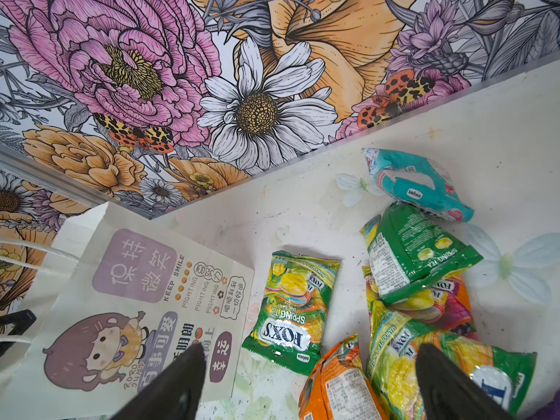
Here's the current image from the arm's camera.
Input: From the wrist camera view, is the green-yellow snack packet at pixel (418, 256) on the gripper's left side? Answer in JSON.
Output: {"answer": false}
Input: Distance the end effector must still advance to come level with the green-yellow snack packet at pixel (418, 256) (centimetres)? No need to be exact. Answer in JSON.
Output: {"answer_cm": 17}
